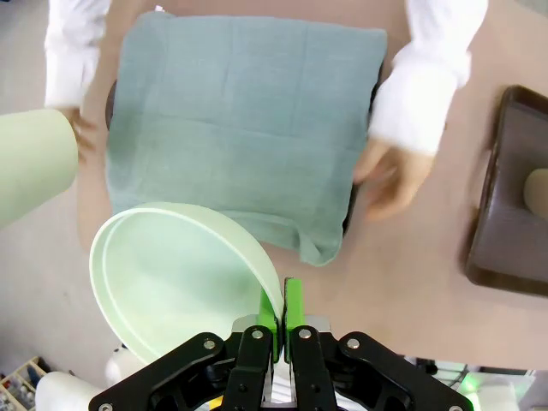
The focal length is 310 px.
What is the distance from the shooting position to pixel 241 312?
0.17 m

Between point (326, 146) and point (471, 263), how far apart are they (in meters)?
0.27

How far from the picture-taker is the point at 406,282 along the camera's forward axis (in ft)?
1.38

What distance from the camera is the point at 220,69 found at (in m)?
0.41

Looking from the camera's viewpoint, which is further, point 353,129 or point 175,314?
point 353,129

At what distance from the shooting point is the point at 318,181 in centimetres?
41.4

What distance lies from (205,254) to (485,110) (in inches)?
16.14

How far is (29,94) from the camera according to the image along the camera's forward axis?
159.0 centimetres

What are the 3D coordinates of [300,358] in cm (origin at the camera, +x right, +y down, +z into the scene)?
(0.8, 4.7, 9.2)

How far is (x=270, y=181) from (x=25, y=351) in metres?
3.66

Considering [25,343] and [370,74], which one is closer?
[370,74]

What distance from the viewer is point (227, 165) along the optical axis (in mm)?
441

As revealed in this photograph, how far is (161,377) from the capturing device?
0.08 meters

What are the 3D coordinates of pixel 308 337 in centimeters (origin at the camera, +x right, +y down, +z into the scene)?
(1.2, 4.4, 10.2)

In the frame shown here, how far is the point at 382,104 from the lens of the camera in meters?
0.28

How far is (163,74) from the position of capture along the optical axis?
0.44 meters

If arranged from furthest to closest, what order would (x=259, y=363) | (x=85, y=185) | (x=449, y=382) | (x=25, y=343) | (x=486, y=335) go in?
(x=25, y=343)
(x=449, y=382)
(x=85, y=185)
(x=486, y=335)
(x=259, y=363)

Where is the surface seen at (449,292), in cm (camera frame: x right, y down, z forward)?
(26.2, 12.2, 40.8)

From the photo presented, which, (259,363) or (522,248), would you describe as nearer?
(259,363)

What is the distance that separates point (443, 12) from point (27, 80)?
248.1 cm

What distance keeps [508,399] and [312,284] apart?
59.9 cm

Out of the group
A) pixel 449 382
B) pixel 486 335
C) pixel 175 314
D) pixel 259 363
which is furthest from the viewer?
pixel 449 382

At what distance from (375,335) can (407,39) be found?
1.445ft
